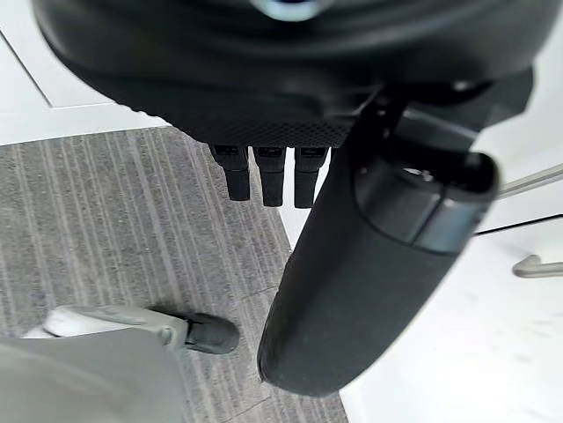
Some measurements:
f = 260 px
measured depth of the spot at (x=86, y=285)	0.496m
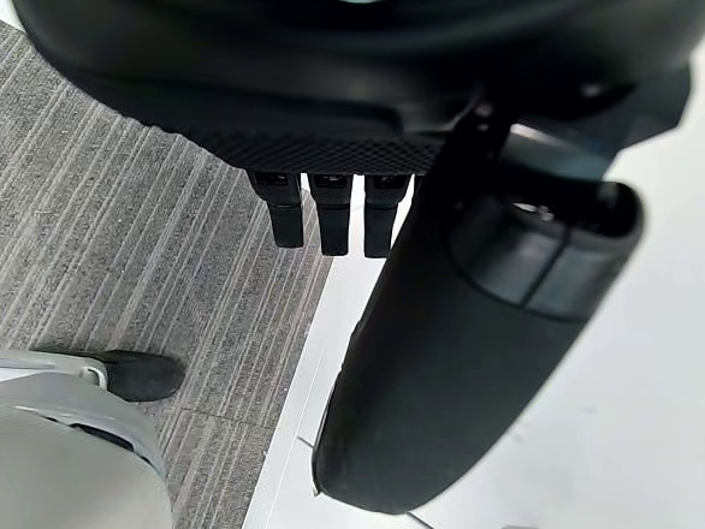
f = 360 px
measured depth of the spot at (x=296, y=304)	0.649m
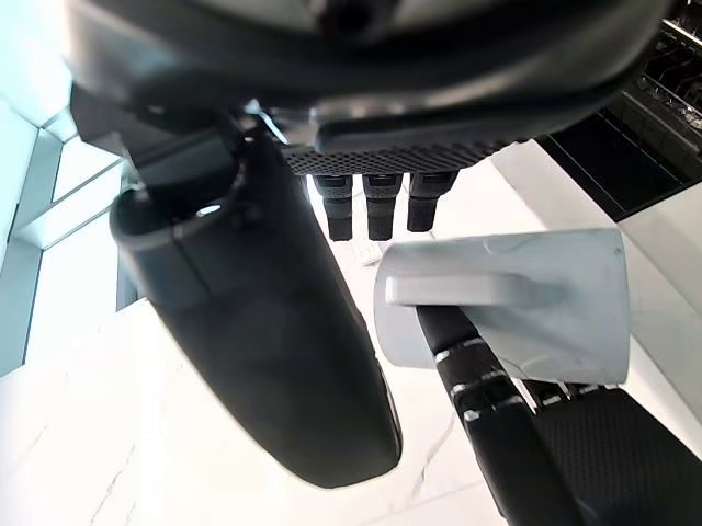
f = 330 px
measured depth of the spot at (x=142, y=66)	0.043m
